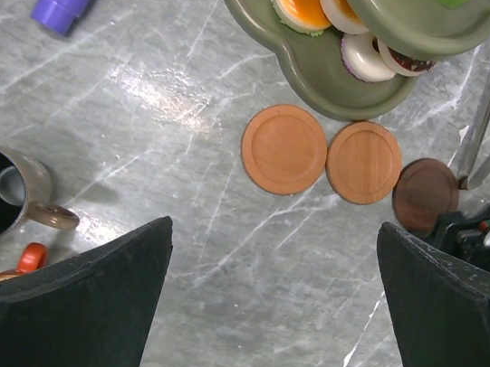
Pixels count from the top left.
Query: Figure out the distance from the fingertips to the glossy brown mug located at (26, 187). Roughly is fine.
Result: 18 centimeters
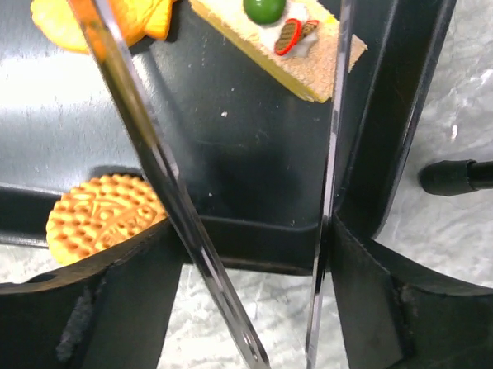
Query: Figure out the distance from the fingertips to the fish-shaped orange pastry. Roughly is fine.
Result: 10 centimeters
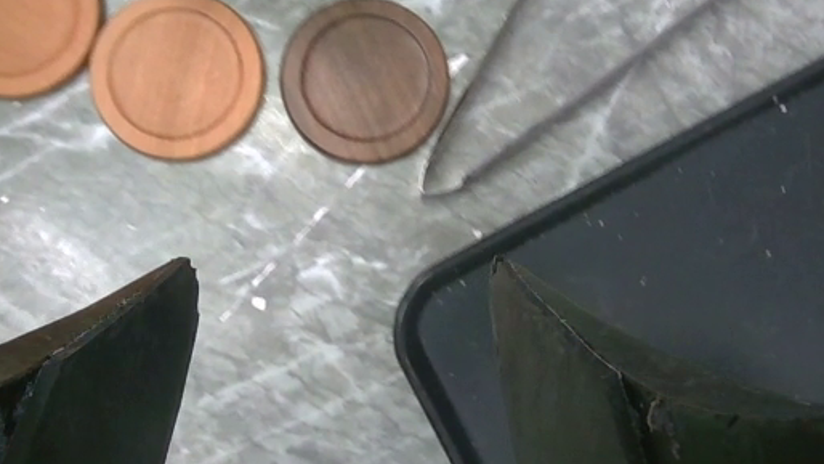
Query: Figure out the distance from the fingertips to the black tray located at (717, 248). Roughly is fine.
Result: 28 centimeters
